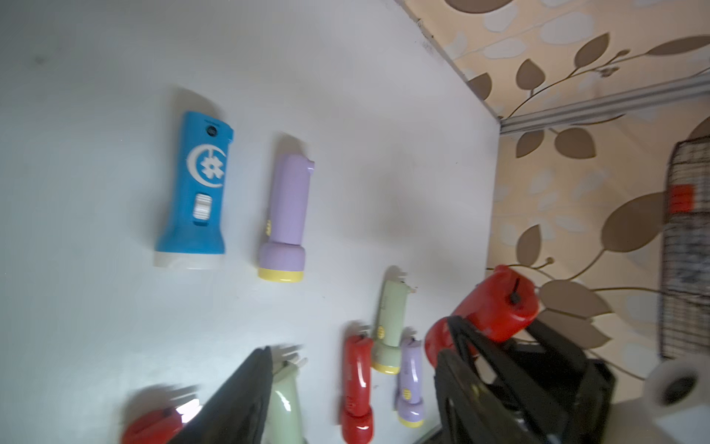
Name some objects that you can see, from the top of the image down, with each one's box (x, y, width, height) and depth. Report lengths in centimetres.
- blue flashlight: [154, 111, 79, 158]; 18.4 cm
- purple flashlight: [258, 154, 56, 128]; 23.6 cm
- red flashlight: [425, 265, 114, 103]; 17.7 cm
- light green flashlight: [371, 280, 42, 94]; 35.3 cm
- red flashlight: [341, 335, 32, 109]; 32.2 cm
- purple flashlight: [396, 337, 29, 91]; 40.3 cm
- light green flashlight: [267, 361, 39, 83]; 25.2 cm

